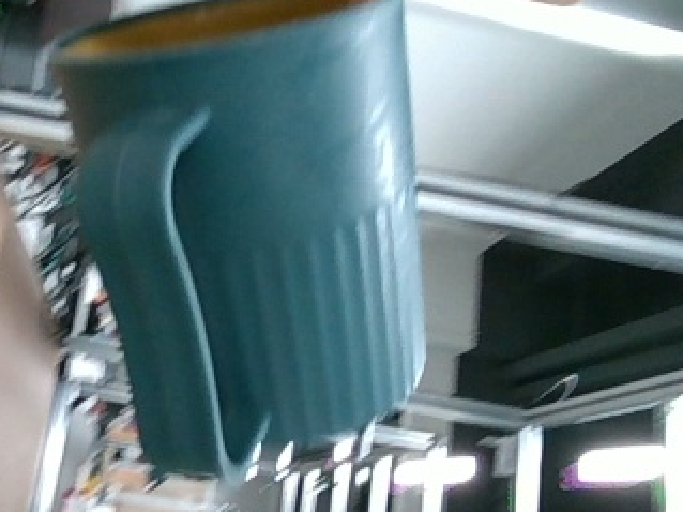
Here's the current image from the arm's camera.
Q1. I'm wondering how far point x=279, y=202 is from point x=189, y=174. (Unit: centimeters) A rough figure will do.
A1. Approximately 2cm.

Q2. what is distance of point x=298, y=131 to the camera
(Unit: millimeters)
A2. Approximately 162mm.

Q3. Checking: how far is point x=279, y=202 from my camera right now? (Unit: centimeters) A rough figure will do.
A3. Approximately 16cm.

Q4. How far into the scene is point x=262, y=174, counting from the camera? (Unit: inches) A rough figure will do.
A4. Approximately 6in.

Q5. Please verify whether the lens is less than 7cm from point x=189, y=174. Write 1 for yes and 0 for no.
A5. 0

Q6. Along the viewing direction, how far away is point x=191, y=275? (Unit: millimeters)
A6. Approximately 170mm.

